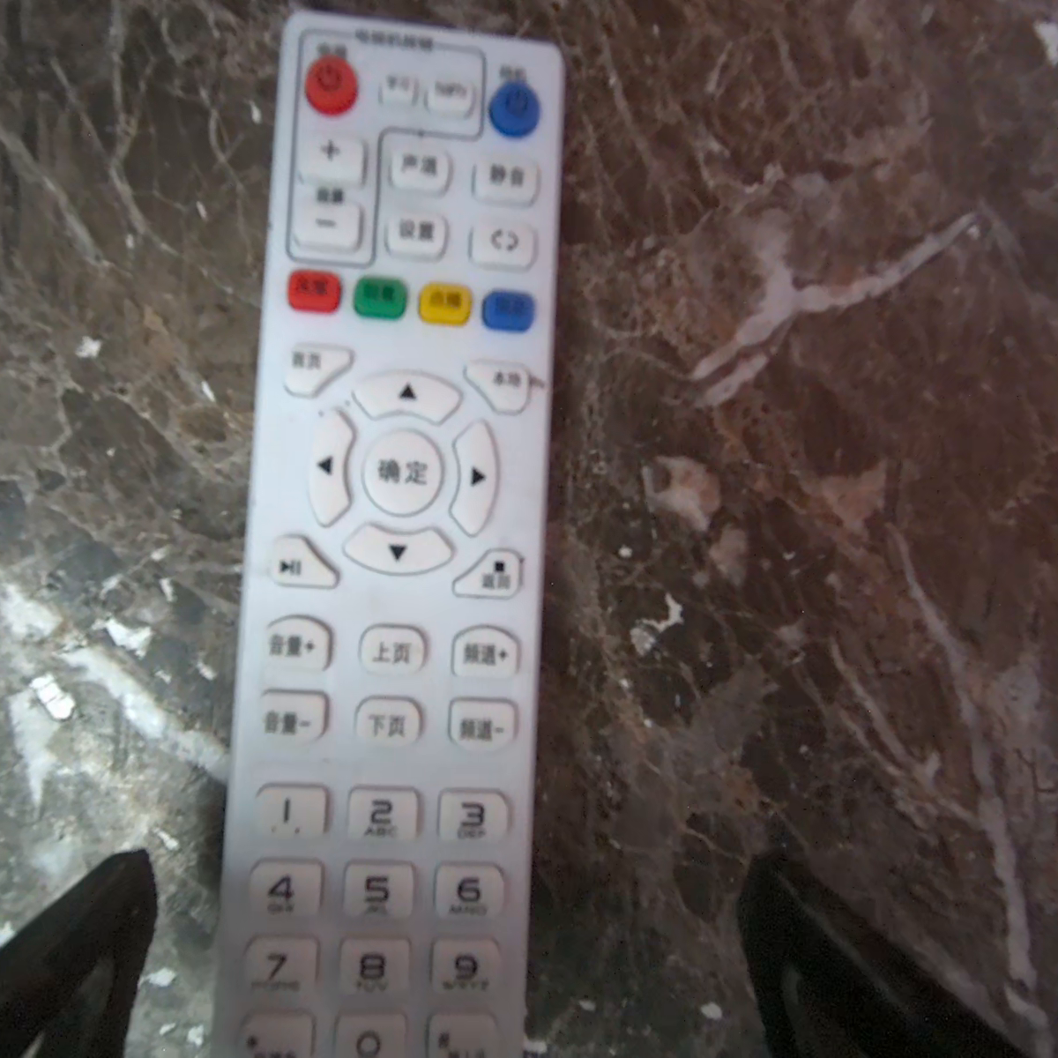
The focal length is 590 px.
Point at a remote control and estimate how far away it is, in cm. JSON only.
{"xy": [376, 861], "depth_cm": 9.7}
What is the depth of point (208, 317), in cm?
11.3
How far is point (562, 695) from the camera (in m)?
0.117
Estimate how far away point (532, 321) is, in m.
0.103
